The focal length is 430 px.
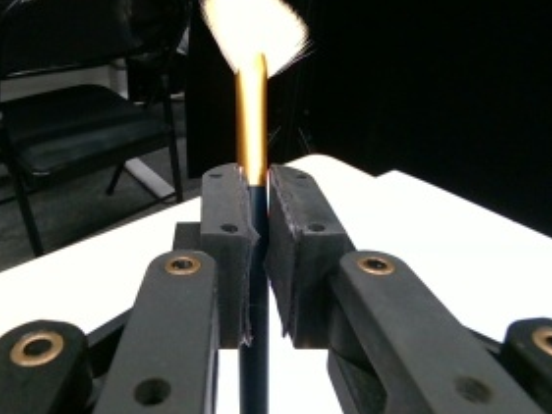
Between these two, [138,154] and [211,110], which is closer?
[138,154]

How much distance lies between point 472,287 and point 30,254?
1235 mm

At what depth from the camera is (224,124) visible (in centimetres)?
146.0

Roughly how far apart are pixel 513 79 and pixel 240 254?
948 mm

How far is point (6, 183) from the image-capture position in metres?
1.43

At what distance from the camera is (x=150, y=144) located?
1029 millimetres

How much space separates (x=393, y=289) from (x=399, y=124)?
1086 mm

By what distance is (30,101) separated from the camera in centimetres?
104.9

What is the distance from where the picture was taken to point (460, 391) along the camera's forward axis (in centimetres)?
5.5

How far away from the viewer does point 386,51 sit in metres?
1.08

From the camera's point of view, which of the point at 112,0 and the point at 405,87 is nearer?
the point at 112,0

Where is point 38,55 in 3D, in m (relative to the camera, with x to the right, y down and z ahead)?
(-0.453, -0.289, 0.760)

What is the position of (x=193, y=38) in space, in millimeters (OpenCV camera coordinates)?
(-259, -528, 1303)

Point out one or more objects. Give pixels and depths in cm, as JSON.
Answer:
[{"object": "makeup brush", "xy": [254, 114], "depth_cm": 10.0}]

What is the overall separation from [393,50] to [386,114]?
0.16 meters

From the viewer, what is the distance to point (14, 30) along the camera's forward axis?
66.8 centimetres

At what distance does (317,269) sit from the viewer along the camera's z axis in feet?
0.27

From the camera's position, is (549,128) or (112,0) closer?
(112,0)
